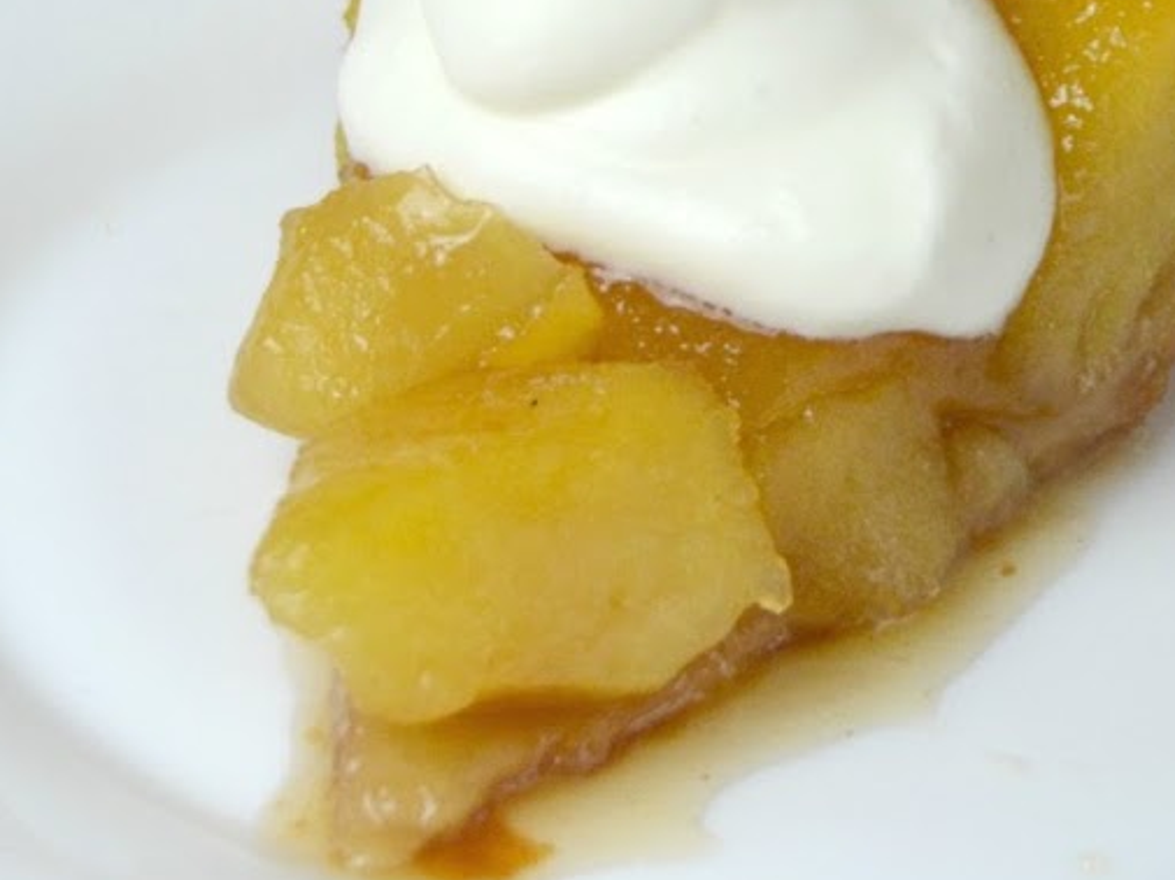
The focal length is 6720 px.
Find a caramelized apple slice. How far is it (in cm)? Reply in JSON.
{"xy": [1127, 57], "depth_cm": 63.1}
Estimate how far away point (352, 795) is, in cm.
57.6
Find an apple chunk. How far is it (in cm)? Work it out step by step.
Pixel: (524, 541)
Edges: (257, 590), (755, 501)
Size in the image = √((755 - 257)² + (590 - 501)²) = 506 px
Physical size ≈ 4.4 cm
Distance = focal length · physical size / size in the image = 6720 · 4.4 / 506 = 58.4 cm
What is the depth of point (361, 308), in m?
0.602
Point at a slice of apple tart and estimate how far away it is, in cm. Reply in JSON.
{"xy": [780, 173], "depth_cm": 60.7}
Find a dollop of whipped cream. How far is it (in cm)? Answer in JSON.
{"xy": [715, 66], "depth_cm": 60.8}
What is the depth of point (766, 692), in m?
0.608
